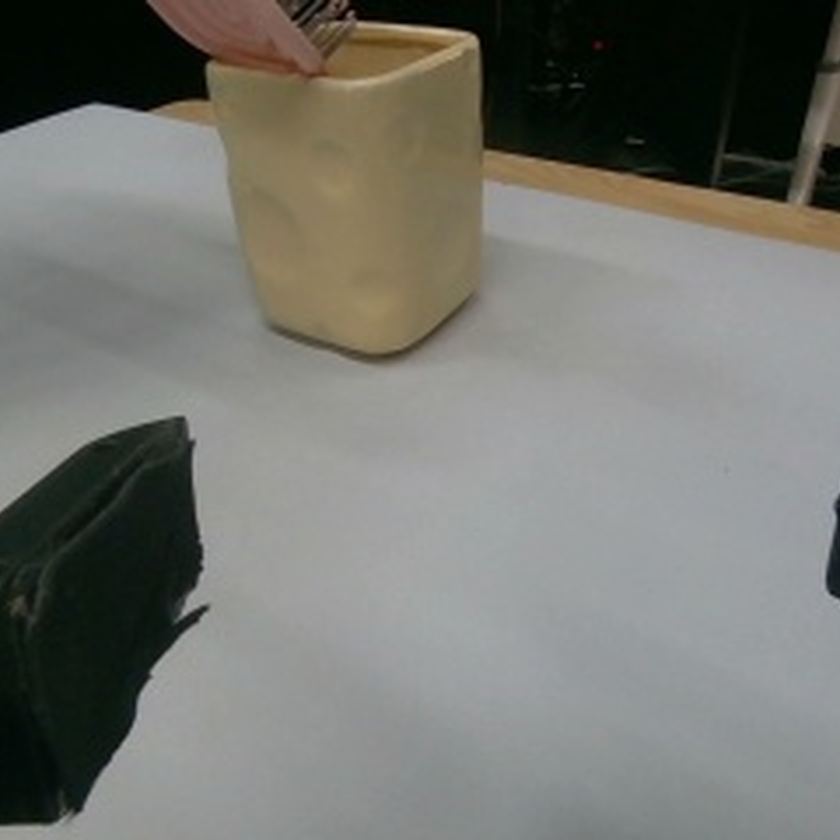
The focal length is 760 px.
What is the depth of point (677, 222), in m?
0.409
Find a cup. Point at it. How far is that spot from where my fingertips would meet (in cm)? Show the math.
Where the fingertips would meet: pixel (496, 463), depth: about 11.2 cm
Cup: pixel (362, 194), depth: about 26.4 cm
Ahead = object depth - fingertip depth = 26.4 - 11.2 = 15.2 cm
Right of the fingertips: about -3.4 cm
Down from the fingertips: about -8.4 cm
Straight-line distance = sqrt(ahead^2 + right^2 + down^2) = sqrt(15.2^2 + (-3.4)^2 + (-8.4)^2) = 17.7 cm
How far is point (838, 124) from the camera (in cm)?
150.4
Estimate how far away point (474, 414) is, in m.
0.284
